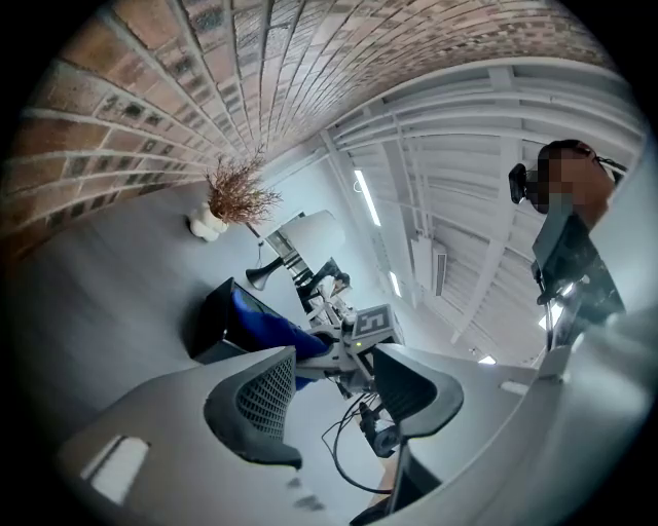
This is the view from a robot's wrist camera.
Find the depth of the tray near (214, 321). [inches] That's 8.1 inches.
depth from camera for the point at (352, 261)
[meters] Its depth is about 4.642 meters.
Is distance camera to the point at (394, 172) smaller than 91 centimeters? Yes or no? no
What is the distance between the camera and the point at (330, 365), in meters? 0.202 meters, roughly.
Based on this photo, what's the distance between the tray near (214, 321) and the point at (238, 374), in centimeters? Straight line: 20.5 centimeters.
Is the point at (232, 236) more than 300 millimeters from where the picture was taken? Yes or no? yes
